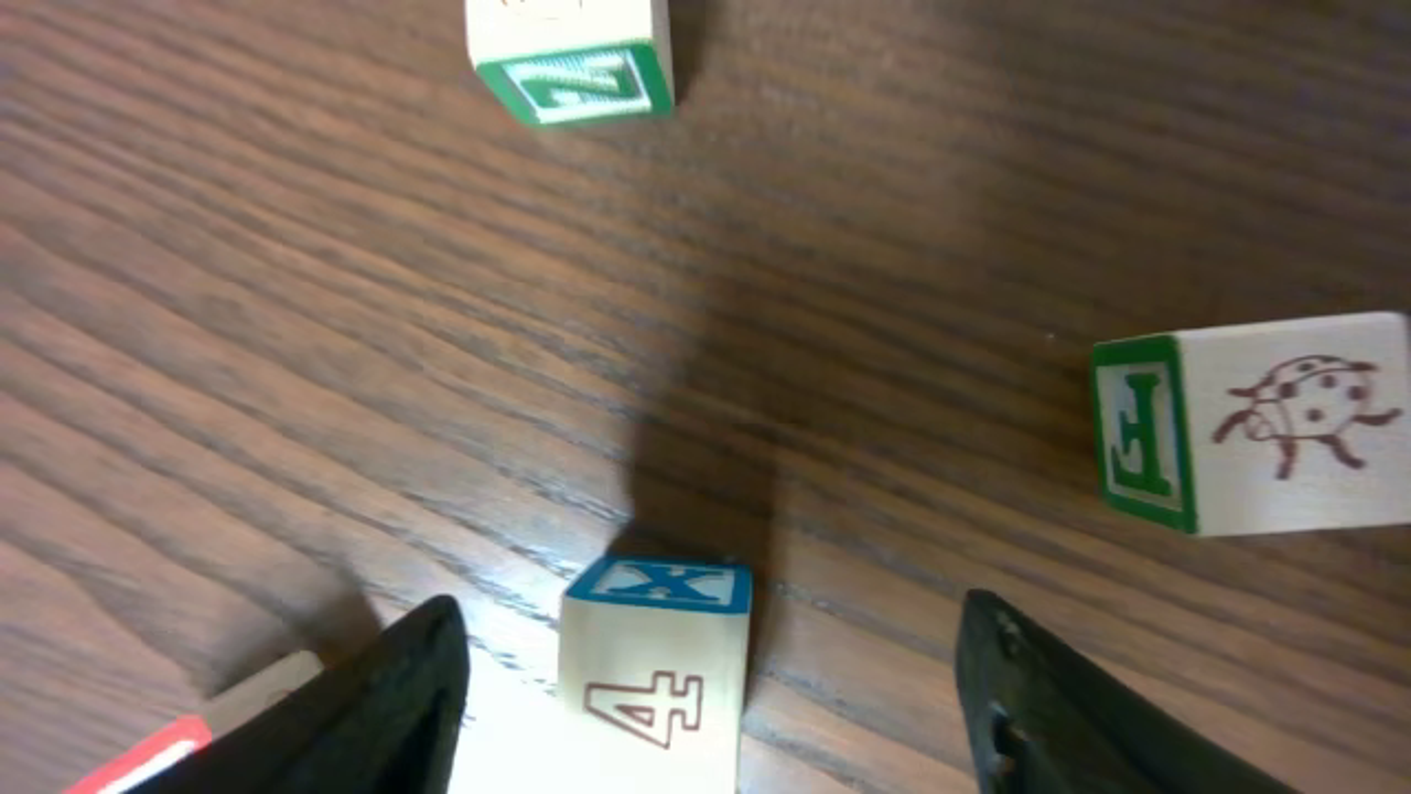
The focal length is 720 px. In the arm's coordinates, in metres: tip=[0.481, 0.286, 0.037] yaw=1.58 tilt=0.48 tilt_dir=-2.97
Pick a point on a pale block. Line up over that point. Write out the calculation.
Pale block: pixel (653, 625)
Going straight down, the gripper lands at: (705, 627)
Offset right in the picture ≈ -0.008 m
Offset up in the picture ≈ 0.000 m
Picture right, in the arm's axes = (cos(yaw), sin(yaw)) = (cos(1.58), sin(1.58)) = (-0.009, 1.000)
Picture up, in the arm's axes = (-sin(yaw), cos(yaw)) = (-1.000, -0.009)
Move = offset right * picture right + offset up * picture up = -0.008 * (-0.009, 1.000) + 0.000 * (-1.000, -0.009) = (0.000, -0.008) m
Goal = tip + move = (0.481, 0.286) + (0.000, -0.008) = (0.481, 0.278) m
Length of the move = sqrt(0.000^2 + (-0.008)^2) = 0.008 m
Lined up to begin with (within 0.02 m)? 0.008 < 0.02, so yes
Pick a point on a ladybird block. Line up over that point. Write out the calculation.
Ladybird block: pixel (1251, 417)
Going straight down, the gripper lands at: (705, 627)
Offset right in the picture ≈ 0.078 m
Offset up in the picture ≈ 0.032 m
Picture right, in the arm's axes = (cos(yaw), sin(yaw)) = (cos(1.58), sin(1.58)) = (-0.009, 1.000)
Picture up, in the arm's axes = (-sin(yaw), cos(yaw)) = (-1.000, -0.009)
Move = offset right * picture right + offset up * picture up = 0.078 * (-0.009, 1.000) + 0.032 * (-1.000, -0.009) = (-0.033, 0.078) m
Goal = tip + move = (0.481, 0.286) + (-0.033, 0.078) = (0.448, 0.364) m
Length of the move = sqrt((-0.033)^2 + 0.078^2) = 0.085 m
Lined up to begin with (within 0.02 m)? 0.085 >= 0.02, so no
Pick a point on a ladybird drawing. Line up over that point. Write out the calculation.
Ladybird drawing: pixel (1310, 398)
Going straight down, the gripper lands at: (705, 627)
Offset right in the picture ≈ 0.086 m
Offset up in the picture ≈ 0.035 m
Picture right, in the arm's axes = (cos(yaw), sin(yaw)) = (cos(1.58), sin(1.58)) = (-0.009, 1.000)
Picture up, in the arm's axes = (-sin(yaw), cos(yaw)) = (-1.000, -0.009)
Move = offset right * picture right + offset up * picture up = 0.086 * (-0.009, 1.000) + 0.035 * (-1.000, -0.009) = (-0.036, 0.086) m
Goal = tip + move = (0.481, 0.286) + (-0.036, 0.086) = (0.445, 0.372) m
Length of the move = sqrt((-0.036)^2 + 0.086^2) = 0.093 m
Lined up to begin with (within 0.02 m)? 0.093 >= 0.02, so no
